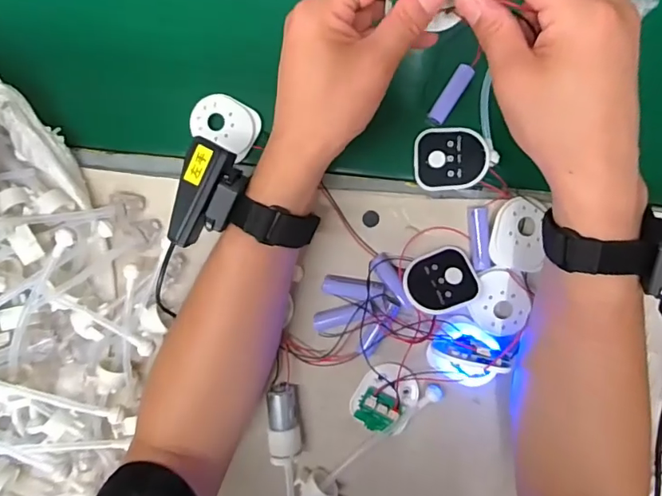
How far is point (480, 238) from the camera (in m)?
0.376
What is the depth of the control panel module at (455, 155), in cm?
38.2
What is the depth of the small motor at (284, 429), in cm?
39.7
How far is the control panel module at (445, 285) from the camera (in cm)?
37.8
